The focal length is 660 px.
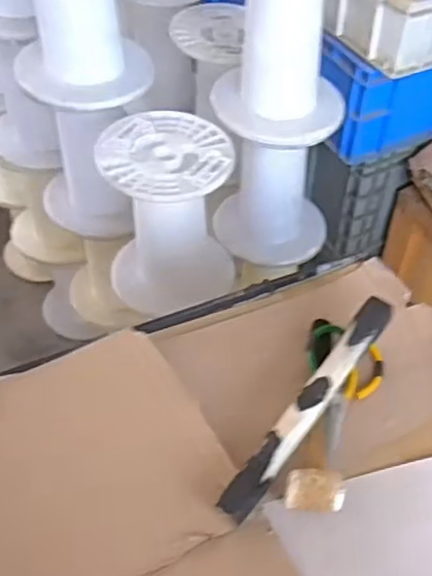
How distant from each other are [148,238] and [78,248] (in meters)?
0.454

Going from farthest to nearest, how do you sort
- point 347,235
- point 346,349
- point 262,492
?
point 347,235 → point 346,349 → point 262,492

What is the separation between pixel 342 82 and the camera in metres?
1.309

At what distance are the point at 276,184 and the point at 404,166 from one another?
457mm

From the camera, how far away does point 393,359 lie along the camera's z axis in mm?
818

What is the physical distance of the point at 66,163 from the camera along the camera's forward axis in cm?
132.0

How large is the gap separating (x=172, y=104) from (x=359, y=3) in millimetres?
459

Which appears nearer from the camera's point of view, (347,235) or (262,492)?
(262,492)

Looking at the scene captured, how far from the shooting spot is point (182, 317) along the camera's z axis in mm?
885

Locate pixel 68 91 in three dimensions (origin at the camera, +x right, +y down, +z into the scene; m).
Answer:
(-0.226, -0.310, 1.132)

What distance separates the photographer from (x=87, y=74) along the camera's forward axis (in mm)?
1134

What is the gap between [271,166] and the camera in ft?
3.966

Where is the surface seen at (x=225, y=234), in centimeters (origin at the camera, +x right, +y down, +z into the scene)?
(2.6, -10.5, 134.6)

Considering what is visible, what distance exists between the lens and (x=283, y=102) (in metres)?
1.062

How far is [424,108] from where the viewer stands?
143.2cm

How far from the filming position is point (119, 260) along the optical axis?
124.3 centimetres

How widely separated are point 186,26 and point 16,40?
0.303 meters

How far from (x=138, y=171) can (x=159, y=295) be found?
286mm

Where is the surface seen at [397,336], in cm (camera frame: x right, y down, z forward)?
(23.6, 6.4, 82.6)

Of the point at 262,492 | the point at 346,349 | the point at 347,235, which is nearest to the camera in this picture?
the point at 262,492

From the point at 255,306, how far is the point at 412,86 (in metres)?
0.740
